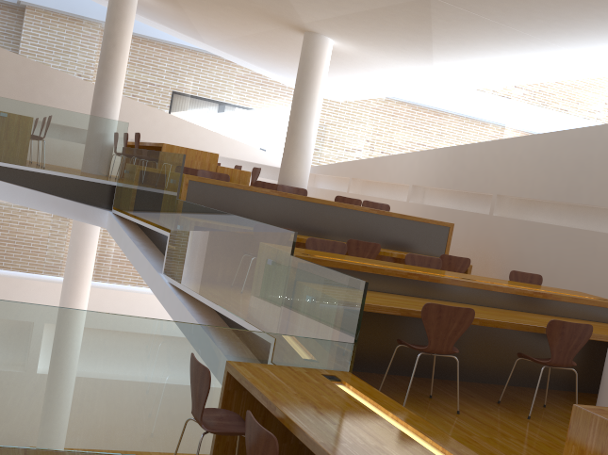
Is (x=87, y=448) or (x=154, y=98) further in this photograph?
(x=154, y=98)

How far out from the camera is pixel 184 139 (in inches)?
609

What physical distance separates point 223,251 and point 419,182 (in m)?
5.61

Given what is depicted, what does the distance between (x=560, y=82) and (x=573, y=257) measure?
2.18m

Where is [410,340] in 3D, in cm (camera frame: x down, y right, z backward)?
(85, 80, -624)

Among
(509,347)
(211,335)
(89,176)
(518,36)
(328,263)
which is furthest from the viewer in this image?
(89,176)

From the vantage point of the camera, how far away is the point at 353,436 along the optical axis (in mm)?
3537

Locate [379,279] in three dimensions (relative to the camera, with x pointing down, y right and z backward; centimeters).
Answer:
(38, 56, -616)

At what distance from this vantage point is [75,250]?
13189 millimetres

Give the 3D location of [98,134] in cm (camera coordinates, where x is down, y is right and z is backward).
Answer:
(-116, -256, -1058)

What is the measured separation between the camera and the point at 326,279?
17.5ft

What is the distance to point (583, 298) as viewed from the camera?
22.6 ft

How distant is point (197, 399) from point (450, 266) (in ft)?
17.2

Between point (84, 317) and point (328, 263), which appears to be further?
point (328, 263)

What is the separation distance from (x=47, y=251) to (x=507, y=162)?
8.68m

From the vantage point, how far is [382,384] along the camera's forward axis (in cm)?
549

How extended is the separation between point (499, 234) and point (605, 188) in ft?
5.95

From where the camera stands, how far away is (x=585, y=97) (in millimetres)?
9125

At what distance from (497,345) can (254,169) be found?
21.8 ft

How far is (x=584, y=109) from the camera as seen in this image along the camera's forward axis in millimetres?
9109

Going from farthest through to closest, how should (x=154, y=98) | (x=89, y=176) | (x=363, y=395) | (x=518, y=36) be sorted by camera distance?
1. (x=154, y=98)
2. (x=89, y=176)
3. (x=518, y=36)
4. (x=363, y=395)

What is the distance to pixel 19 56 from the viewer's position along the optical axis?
14.4 metres

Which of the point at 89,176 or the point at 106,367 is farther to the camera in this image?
the point at 89,176
